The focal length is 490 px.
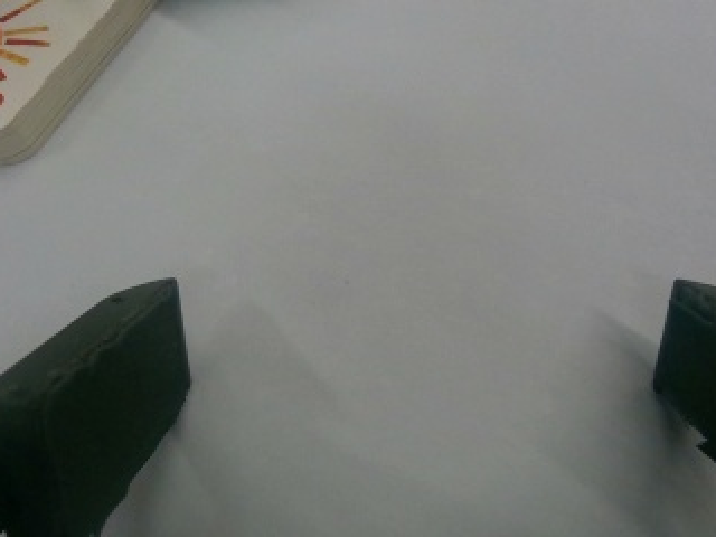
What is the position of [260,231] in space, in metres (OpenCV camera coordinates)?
(-0.022, -0.008, 0.113)

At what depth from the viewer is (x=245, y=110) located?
0.13 metres

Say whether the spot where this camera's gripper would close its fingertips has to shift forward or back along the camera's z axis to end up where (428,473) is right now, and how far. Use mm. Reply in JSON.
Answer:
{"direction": "back", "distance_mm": 24}

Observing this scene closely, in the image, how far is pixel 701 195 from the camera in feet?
0.37

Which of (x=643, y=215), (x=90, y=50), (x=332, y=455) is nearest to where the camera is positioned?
(x=332, y=455)

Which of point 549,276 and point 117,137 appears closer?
point 549,276

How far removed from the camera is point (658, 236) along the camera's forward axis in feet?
0.36

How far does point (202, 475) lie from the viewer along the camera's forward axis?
0.09 m

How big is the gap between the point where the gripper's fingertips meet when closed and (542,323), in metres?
0.03

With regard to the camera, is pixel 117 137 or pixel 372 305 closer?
pixel 372 305

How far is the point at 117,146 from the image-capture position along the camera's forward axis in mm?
125

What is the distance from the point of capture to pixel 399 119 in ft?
0.42

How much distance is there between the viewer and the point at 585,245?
0.11 m

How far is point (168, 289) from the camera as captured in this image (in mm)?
81

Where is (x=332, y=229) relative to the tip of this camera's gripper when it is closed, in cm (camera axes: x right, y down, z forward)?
(-1.9, -1.5, 0.0)

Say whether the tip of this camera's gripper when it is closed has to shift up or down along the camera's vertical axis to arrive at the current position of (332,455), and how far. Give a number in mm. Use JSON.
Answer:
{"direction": "down", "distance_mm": 28}

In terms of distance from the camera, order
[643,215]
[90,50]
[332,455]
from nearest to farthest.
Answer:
[332,455] < [643,215] < [90,50]

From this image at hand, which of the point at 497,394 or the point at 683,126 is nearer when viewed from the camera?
the point at 497,394

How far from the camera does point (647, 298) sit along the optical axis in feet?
0.34

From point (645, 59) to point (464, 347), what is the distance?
10.4cm

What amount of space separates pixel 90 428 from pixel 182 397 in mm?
32

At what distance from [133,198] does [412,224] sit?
6.7cm

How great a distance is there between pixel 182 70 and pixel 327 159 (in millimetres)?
53

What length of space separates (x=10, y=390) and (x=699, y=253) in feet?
0.42

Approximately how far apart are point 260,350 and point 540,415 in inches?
2.23

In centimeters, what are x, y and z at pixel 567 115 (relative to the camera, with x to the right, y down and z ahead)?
(5.5, -4.1, 12.6)

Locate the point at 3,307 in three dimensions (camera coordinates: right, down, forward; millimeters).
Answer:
(-76, 8, 106)
